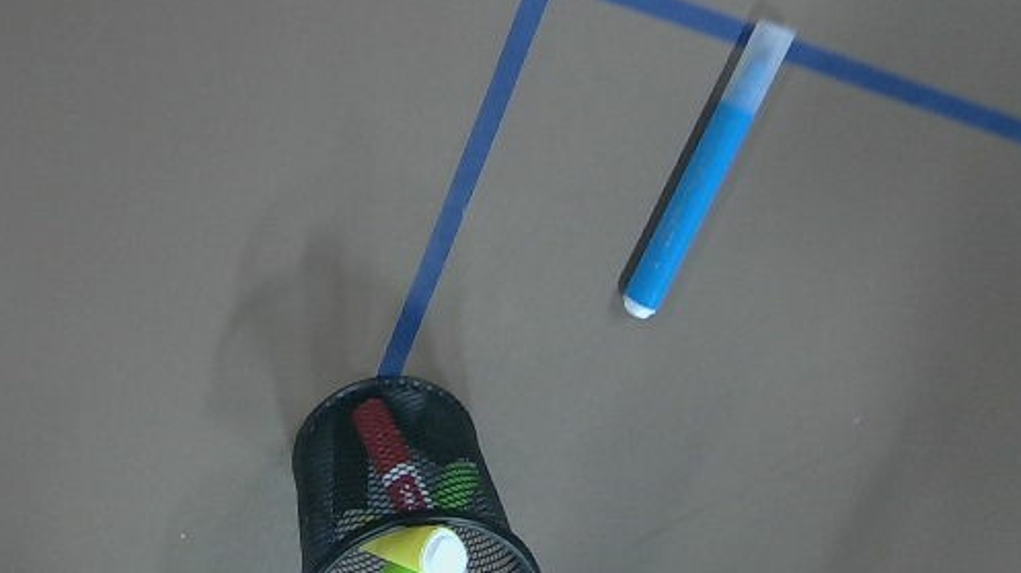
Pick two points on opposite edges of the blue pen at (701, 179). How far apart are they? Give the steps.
Real size ≈ 13.1 cm
Edges: (635, 314), (778, 25)
Apparent size = √((778 − 635)² + (314 − 25)²) = 322 px
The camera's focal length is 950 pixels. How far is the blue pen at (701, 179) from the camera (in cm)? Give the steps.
Distance from the camera = focal length × real size / apparent size = 950 × 13.1 / 322 = 38.6 cm
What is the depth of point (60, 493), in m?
0.408
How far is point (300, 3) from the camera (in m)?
0.354
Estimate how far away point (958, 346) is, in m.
0.449
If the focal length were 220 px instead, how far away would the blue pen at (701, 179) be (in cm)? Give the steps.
Distance from the camera = focal length × real size / apparent size = 220 × 13.1 / 322 = 9.0 cm
